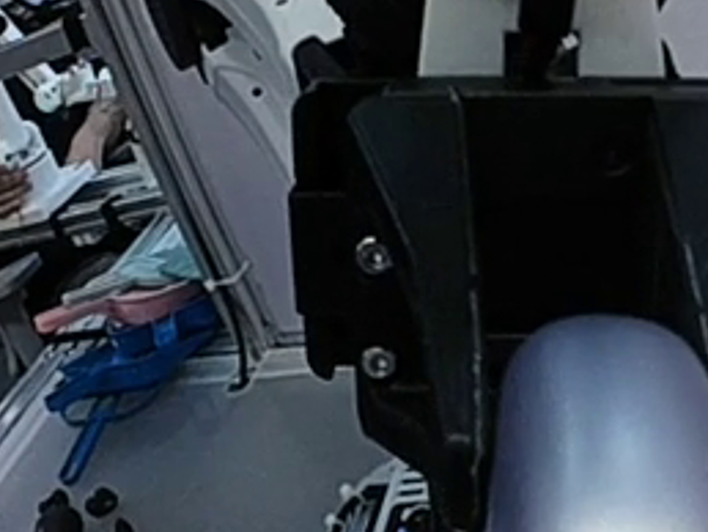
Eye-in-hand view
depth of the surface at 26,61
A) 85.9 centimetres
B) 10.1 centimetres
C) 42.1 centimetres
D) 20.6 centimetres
A
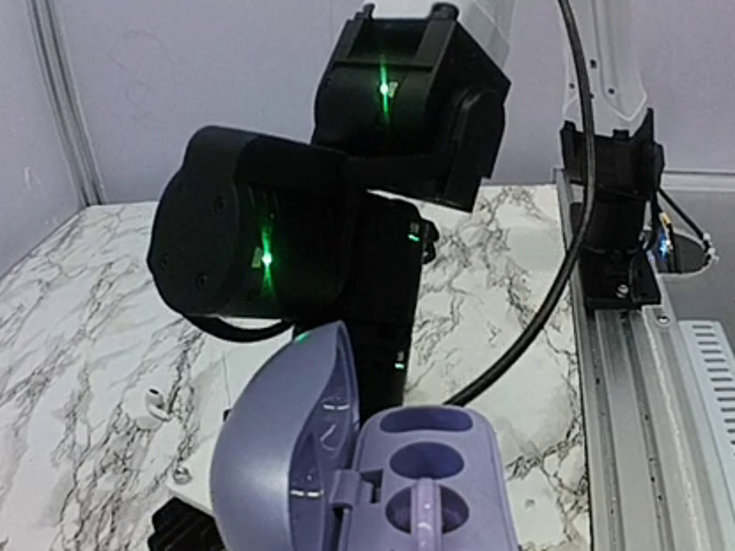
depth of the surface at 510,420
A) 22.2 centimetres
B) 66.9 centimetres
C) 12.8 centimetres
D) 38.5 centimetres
D
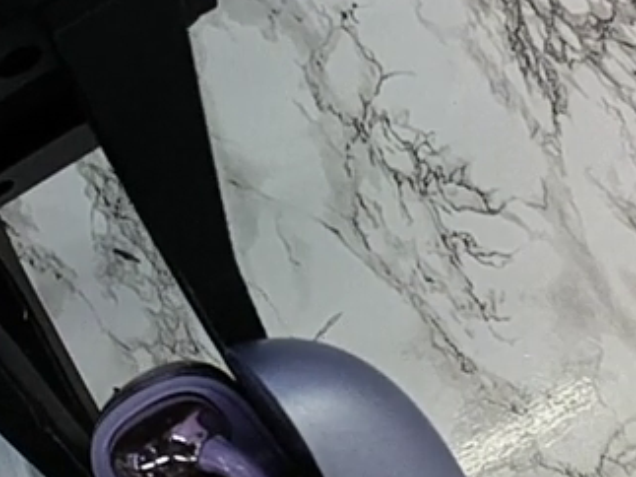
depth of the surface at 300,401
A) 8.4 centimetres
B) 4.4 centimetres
A
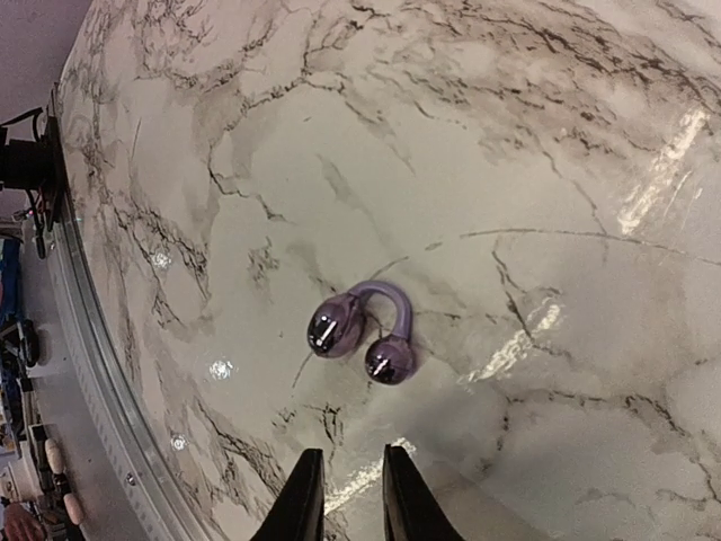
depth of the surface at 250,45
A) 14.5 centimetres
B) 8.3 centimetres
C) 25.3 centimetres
A
